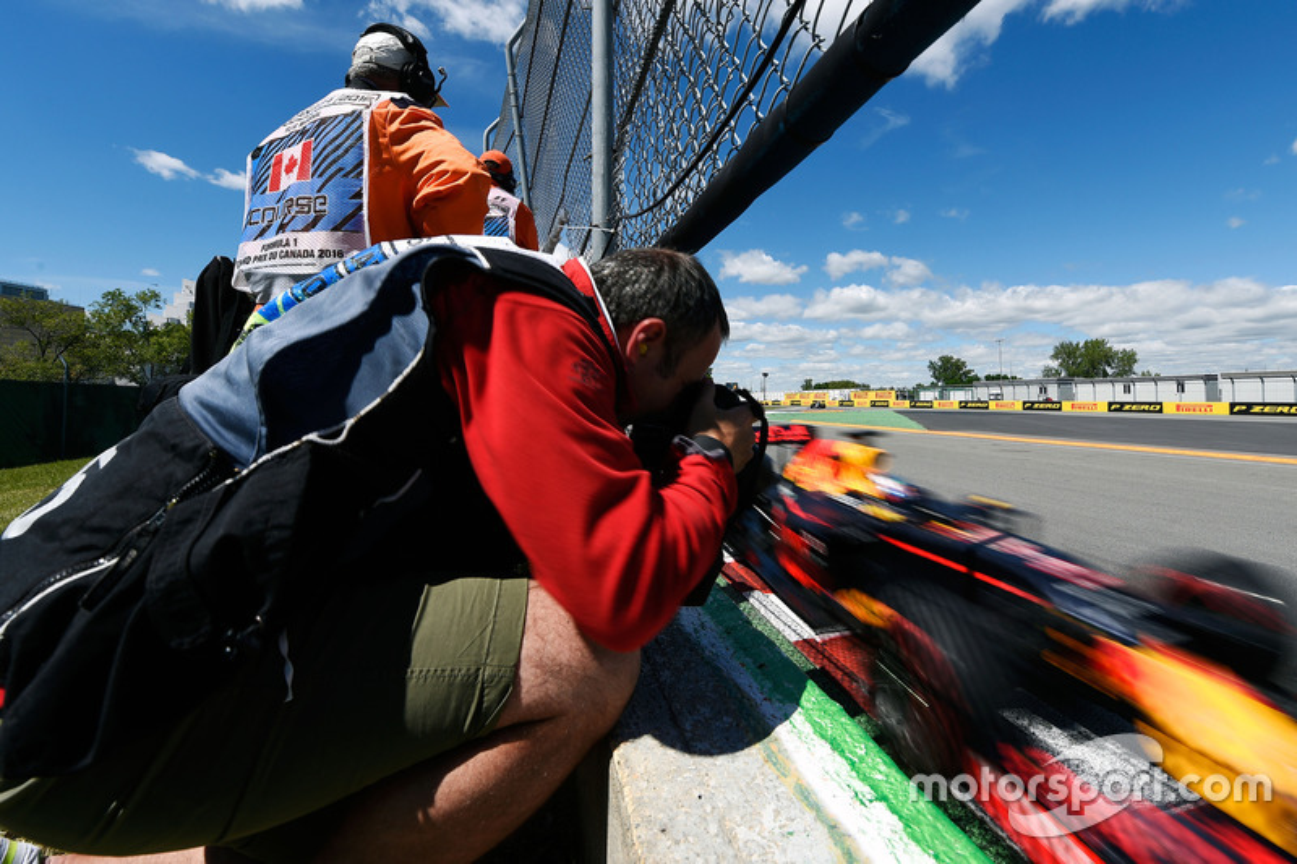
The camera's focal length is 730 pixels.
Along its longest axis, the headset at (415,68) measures 21.4cm.
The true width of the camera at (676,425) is 17.9cm.
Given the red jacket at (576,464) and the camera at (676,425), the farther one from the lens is the camera.
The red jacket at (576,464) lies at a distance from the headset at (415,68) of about 128.1cm.
